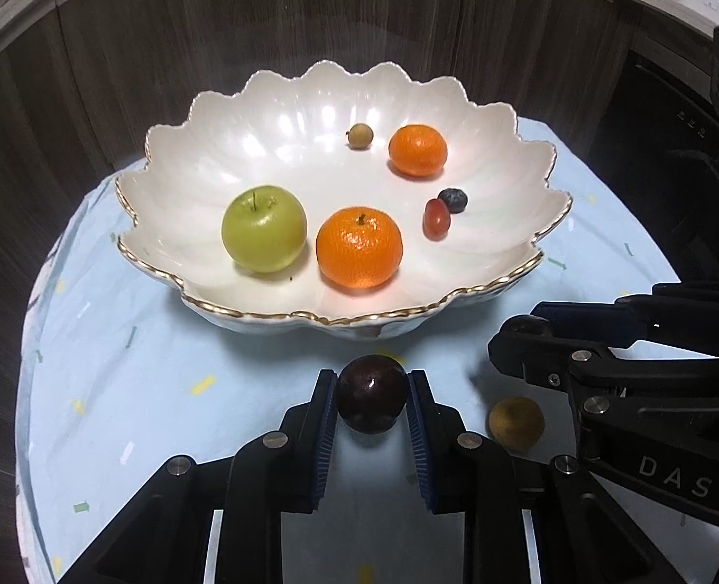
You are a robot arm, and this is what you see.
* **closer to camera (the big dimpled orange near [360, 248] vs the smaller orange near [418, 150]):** big dimpled orange
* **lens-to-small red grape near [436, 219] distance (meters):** 0.201
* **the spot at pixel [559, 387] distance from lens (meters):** 0.094
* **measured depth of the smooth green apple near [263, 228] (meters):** 0.159
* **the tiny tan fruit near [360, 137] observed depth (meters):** 0.258
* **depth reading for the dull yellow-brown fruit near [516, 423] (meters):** 0.132
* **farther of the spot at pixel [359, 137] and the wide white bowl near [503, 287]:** spot at pixel [359, 137]
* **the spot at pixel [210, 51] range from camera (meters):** 0.324
